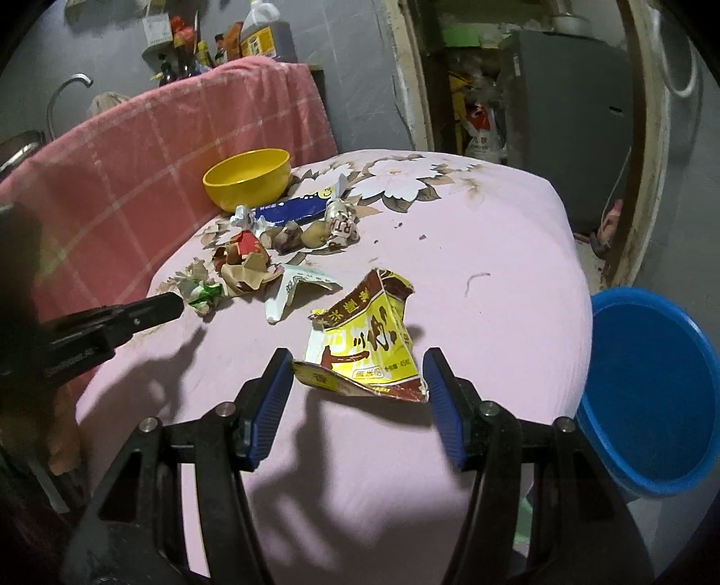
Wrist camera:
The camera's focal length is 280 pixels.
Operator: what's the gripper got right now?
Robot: a yellow and brown wrapper
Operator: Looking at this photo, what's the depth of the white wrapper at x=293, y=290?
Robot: roughly 7.5 inches
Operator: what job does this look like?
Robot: Looks like picking up wrappers and other litter from the covered surface.
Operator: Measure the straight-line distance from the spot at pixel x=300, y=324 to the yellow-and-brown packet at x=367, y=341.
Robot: roughly 2.8 inches
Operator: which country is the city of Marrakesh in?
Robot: Morocco
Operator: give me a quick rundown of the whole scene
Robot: A covered pink surface with a floral print has crumpled wrappers and scraps on it, plus a yellow bowl at the back. A blue tub sits to the right, and a pink checked cloth hangs on the left. Behind it there's a doorway with a large grey cabinet-like unit, and bottles on a shelf.
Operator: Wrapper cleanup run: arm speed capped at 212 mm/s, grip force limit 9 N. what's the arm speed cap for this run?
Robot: 212 mm/s
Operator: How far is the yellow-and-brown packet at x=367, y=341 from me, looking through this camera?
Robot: roughly 4.5 inches
